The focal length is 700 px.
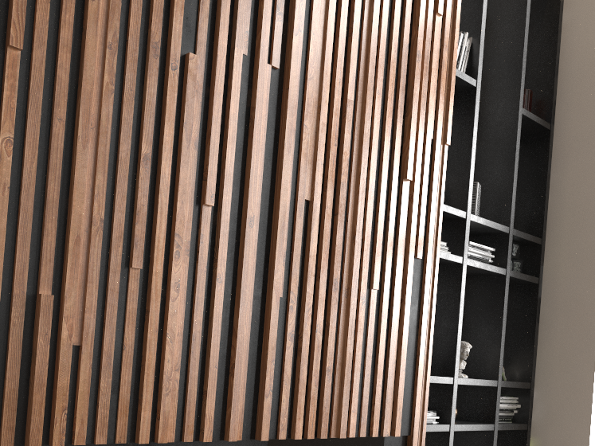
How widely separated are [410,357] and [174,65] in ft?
6.26

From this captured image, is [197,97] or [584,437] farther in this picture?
[584,437]

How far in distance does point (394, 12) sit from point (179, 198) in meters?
1.68

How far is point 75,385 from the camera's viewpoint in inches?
94.2

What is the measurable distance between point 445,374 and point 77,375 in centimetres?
254

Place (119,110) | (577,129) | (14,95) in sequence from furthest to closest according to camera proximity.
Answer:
(577,129)
(119,110)
(14,95)

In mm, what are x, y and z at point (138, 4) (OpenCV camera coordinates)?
(-583, -783, 2729)

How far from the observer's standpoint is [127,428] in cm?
250

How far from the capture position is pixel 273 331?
299cm

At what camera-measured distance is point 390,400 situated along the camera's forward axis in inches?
139

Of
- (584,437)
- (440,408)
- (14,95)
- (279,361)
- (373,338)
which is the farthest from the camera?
(584,437)

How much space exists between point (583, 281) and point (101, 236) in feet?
11.5

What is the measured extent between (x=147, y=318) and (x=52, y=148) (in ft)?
2.23

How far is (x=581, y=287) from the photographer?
15.7 feet

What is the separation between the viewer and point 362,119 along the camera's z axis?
3.54 meters

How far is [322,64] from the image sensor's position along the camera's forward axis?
337 cm

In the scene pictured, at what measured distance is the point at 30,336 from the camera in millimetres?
2308

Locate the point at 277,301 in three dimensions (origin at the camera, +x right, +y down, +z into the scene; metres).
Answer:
(-0.09, 0.34, 3.02)

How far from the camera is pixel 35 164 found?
7.82 ft

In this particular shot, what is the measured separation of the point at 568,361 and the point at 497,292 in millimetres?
703

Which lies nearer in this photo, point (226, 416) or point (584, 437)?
point (226, 416)

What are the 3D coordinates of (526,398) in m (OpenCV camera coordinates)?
(1.63, 1.23, 4.83)

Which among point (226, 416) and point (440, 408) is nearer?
point (226, 416)
